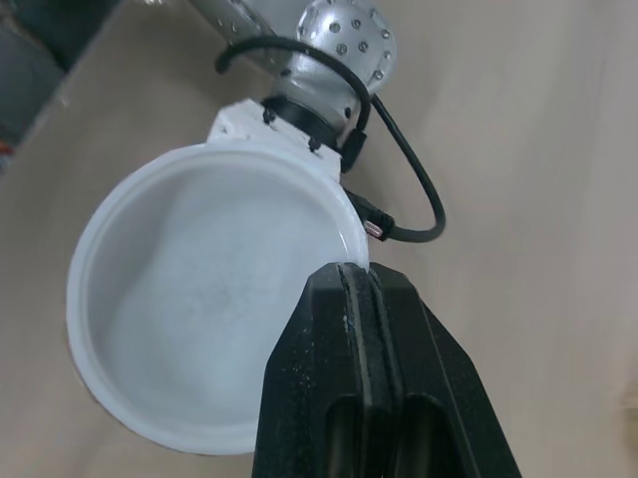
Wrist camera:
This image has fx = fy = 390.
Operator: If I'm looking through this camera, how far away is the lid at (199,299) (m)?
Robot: 0.11 m, roughly.
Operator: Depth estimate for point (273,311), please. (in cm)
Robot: 11 cm, roughly.
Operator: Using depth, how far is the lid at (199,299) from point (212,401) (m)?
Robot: That's roughly 0.03 m.
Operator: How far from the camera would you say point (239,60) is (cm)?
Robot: 25 cm, roughly.
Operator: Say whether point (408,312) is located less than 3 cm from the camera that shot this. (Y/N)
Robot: N
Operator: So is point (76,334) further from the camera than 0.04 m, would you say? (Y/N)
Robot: Y
